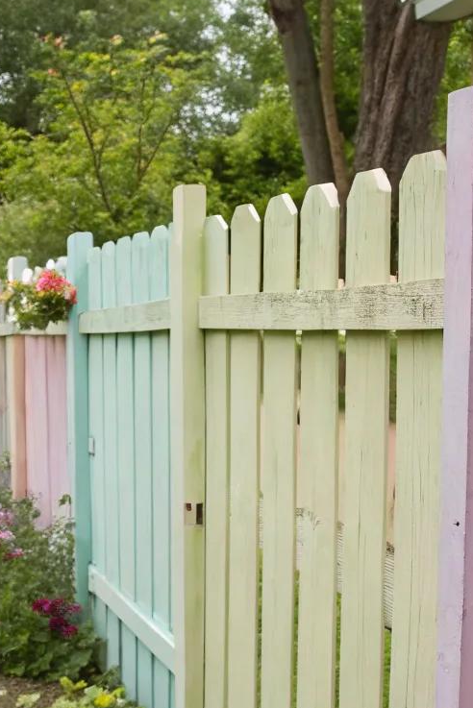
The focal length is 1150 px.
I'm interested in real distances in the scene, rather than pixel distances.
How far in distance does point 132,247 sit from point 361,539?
2.06 meters

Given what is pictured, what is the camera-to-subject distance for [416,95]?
8.99 metres

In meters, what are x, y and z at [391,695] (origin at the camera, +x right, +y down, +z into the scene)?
(0.31, 0.68, 2.25)

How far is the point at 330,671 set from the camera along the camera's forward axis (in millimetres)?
2506

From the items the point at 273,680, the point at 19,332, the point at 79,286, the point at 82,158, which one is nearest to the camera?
the point at 273,680

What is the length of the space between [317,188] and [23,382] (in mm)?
4527

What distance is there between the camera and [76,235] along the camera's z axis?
16.9ft

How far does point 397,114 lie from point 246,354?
6282 mm

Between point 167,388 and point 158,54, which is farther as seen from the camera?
point 158,54

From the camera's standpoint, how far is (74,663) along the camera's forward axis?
15.5ft

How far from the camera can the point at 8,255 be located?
41.2ft

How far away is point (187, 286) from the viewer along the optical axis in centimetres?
346

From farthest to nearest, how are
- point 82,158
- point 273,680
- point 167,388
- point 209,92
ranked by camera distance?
point 209,92, point 82,158, point 167,388, point 273,680

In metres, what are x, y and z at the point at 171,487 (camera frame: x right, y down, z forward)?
(-0.21, 0.43, 3.68)

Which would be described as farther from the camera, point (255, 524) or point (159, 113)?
point (159, 113)

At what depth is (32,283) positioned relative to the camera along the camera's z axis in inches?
207

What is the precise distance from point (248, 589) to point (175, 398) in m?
0.74

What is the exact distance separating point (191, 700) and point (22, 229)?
31.7ft

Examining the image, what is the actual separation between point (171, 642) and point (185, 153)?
48.8ft

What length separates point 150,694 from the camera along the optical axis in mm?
4055

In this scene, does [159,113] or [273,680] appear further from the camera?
[159,113]

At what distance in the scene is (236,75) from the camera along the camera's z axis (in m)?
34.9

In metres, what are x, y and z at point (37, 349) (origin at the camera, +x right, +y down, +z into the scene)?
(-1.07, -0.02, 6.22)
